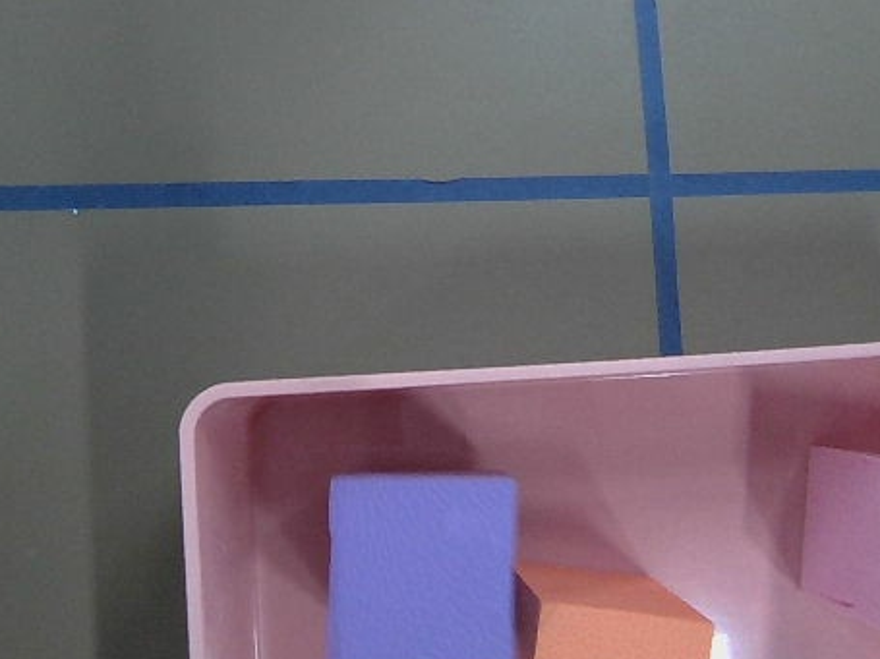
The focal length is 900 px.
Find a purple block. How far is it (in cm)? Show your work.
Location: (422, 544)
Edges: (331, 573), (513, 575)
Size in the image = √((513 − 331)² + (575 − 573)²) = 182 px
True size ≈ 6.1 cm
Depth = focal length × true size / size in the image = 900 × 6.1 / 182 = 30.2 cm
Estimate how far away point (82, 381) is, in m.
0.358
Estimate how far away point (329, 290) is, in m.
0.372
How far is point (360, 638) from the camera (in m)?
0.297
